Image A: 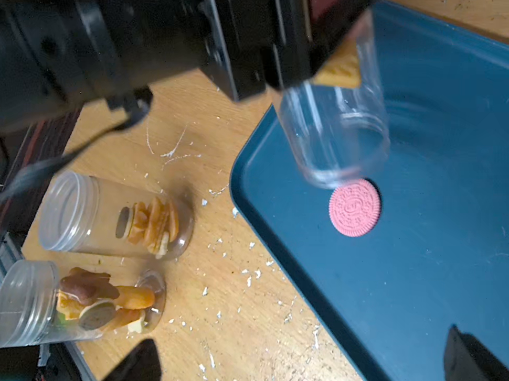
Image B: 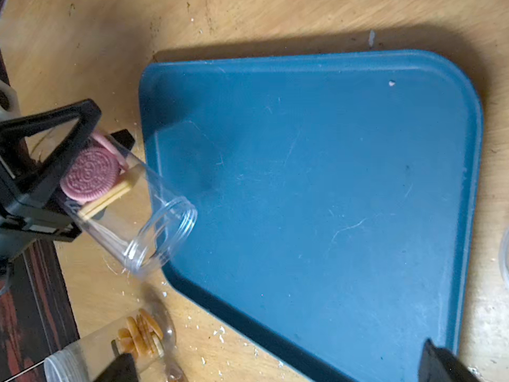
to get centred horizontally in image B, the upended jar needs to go right.
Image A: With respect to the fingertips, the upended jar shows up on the left side of the frame.
